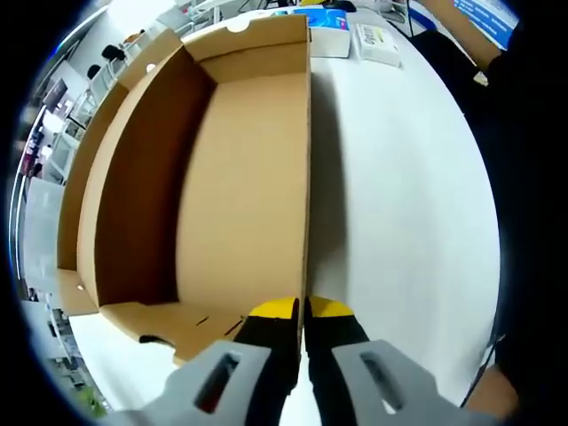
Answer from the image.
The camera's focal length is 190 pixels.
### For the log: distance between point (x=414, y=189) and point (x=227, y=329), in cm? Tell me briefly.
The straight-line distance between point (x=414, y=189) and point (x=227, y=329) is 20.9 cm.

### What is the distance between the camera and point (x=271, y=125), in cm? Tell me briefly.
Relative to the camera, point (x=271, y=125) sits at a depth of 18.5 cm.

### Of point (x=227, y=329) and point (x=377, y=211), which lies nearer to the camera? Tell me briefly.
In the depth comparison of point (x=227, y=329) and point (x=377, y=211), the closer one is point (x=227, y=329).

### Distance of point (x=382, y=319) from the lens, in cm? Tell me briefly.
Point (x=382, y=319) is at a depth of 14.0 cm.

